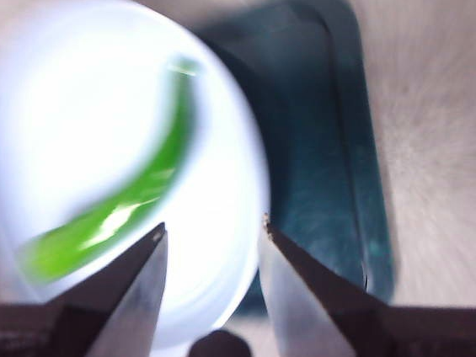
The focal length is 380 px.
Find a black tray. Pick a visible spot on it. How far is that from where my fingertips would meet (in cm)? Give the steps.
Where the fingertips would meet: pixel (217, 249), depth ≈ 12.3 cm
Black tray: pixel (290, 50), depth ≈ 18.4 cm
Ahead = object depth - fingertip depth = 18.4 - 12.3 = 6.1 cm
Right of the fingertips ≈ 3.6 cm
Down from the fingertips ≈ -8.2 cm
Straight-line distance = √(ahead² + right² + down²) = √(6.1² + 3.6² + (-8.2)²) = 10.8 cm
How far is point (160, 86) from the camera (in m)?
0.207
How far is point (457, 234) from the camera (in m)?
0.166
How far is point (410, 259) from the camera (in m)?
0.174
